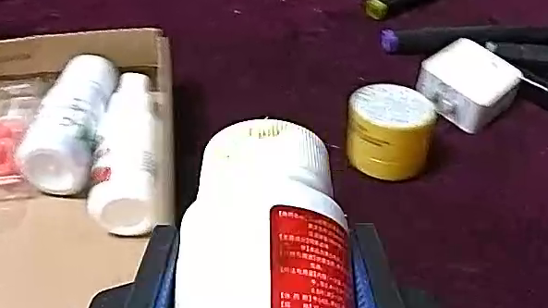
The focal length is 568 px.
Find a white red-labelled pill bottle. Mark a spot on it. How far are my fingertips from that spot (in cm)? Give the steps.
Where the fingertips would meet: at (256, 247), depth ≈ 13.1 cm
White red-labelled pill bottle: at (262, 269), depth ≈ 9.5 cm
Forward = object depth - fingertip depth = 9.5 - 13.1 = -3.6 cm
Right of the fingertips ≈ 0.1 cm
Down from the fingertips ≈ -0.6 cm
Distance = sqrt(forward^2 + right^2 + down^2) = sqrt((-3.6)^2 + 0.1^2 + (-0.6)^2) = 3.7 cm
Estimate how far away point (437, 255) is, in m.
0.24
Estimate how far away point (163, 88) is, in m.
0.27
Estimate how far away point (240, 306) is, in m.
0.09
